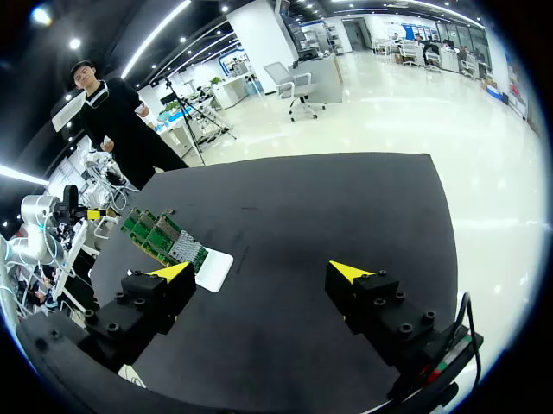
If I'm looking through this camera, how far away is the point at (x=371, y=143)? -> 1.529 m.
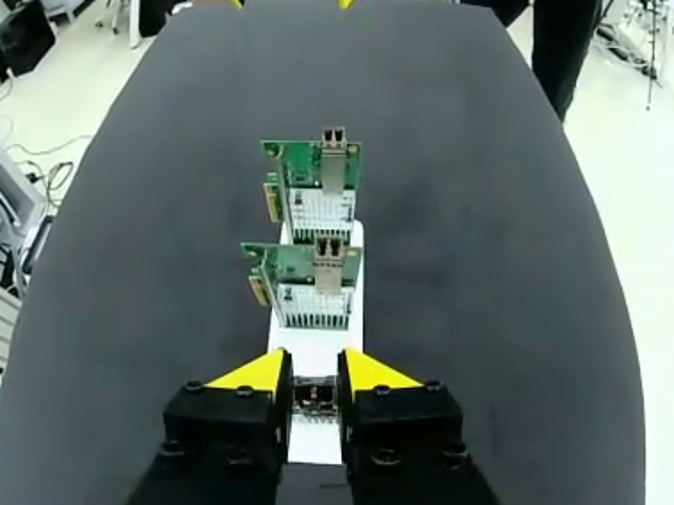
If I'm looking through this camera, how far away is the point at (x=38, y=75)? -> 1.940 m.
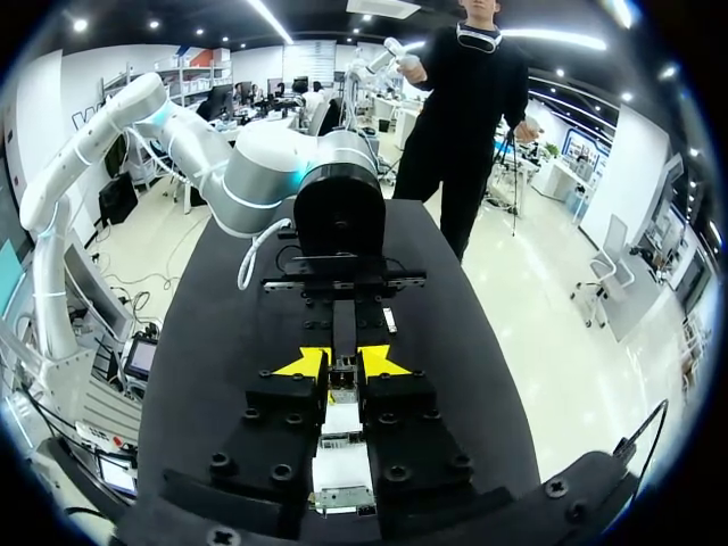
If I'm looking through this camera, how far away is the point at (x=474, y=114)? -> 0.748 m.
